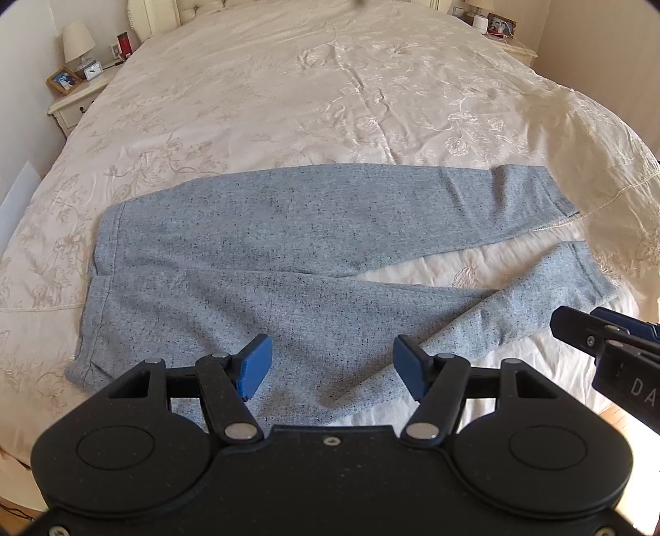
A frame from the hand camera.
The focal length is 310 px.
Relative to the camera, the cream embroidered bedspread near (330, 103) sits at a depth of 24.1 inches.
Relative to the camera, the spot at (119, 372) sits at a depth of 11.4 inches.
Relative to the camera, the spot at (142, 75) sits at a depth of 32.3 inches.
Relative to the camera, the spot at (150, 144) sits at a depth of 21.4 inches.
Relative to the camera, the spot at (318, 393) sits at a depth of 12.1 inches.
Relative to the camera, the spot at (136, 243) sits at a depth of 15.5 inches.
